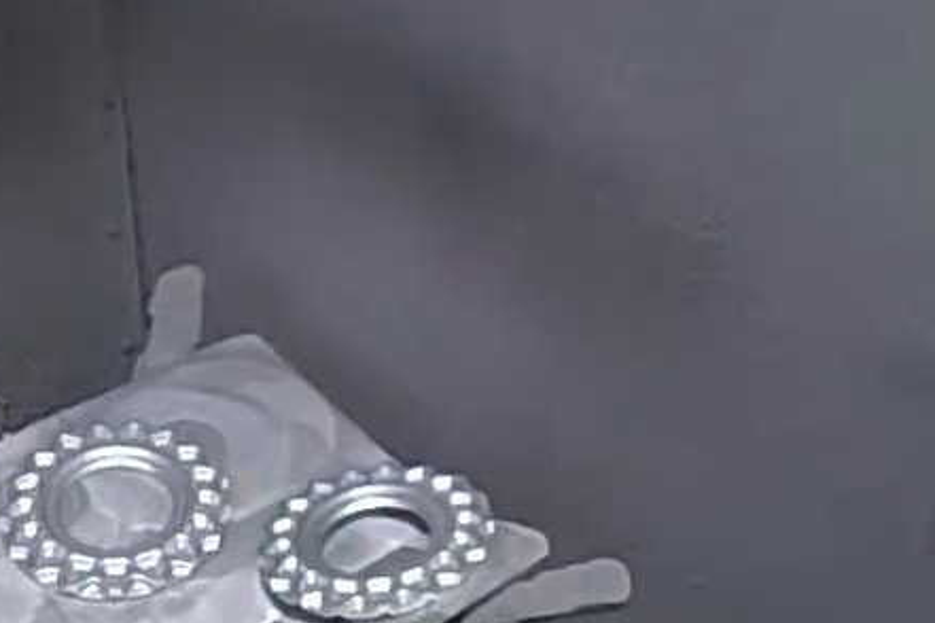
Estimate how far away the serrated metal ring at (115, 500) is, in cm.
101.0
